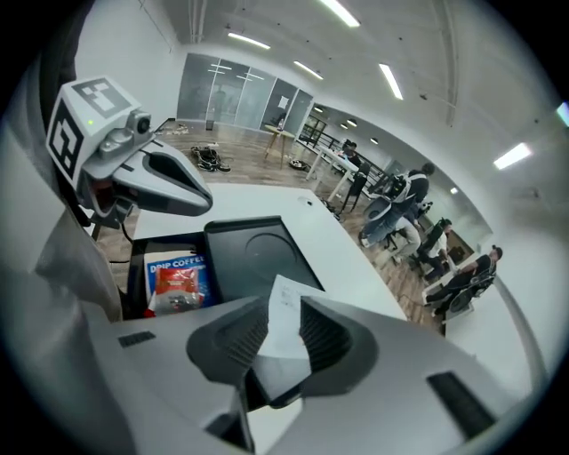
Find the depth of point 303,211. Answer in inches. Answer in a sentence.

The camera is separated from point 303,211 by 17.7 inches.

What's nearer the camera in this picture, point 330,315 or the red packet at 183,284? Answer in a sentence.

Comparing how far point 330,315 and the red packet at 183,284 are from the camera, the nearer is point 330,315.

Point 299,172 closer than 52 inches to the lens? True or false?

false

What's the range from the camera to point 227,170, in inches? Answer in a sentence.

In camera coordinates, point 227,170 has a depth of 74.2 inches.

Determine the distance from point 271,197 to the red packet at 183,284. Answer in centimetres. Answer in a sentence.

The distance separating point 271,197 and the red packet at 183,284 is roughly 34.9 centimetres.

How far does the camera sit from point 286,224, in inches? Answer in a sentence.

In camera coordinates, point 286,224 has a depth of 14.7 inches.

